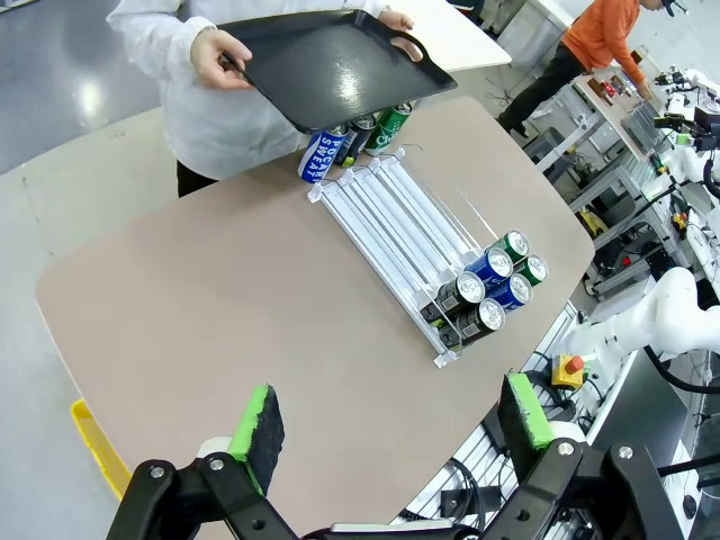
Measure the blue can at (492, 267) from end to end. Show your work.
Physical size ≈ 5.3 cm
Edges: (481, 256), (504, 279)
Size in the image = √((504 − 481)² + (279 − 256)²) = 33 px
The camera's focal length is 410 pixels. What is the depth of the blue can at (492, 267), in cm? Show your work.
Depth = focal length × physical size / size in the image = 410 × 5.3 / 33 = 65.8 cm
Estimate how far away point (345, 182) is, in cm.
74.1
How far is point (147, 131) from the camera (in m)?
1.624
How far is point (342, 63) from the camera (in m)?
0.644
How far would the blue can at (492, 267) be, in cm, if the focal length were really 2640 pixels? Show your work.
Depth = focal length × physical size / size in the image = 2640 × 5.3 / 33 = 424.0 cm
